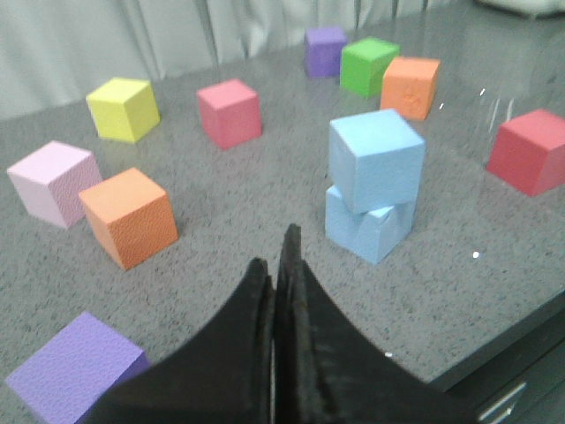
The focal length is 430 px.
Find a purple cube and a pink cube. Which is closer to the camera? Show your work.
Purple cube: at (324, 41), depth ≈ 69.4 cm
Pink cube: at (230, 114), depth ≈ 54.6 cm
Depths: 54.6 < 69.4
Closer to the camera: pink cube
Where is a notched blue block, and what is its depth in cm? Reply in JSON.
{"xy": [377, 152], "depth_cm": 33.3}
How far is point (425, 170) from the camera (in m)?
0.511
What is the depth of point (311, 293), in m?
0.097
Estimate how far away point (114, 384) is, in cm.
26.1
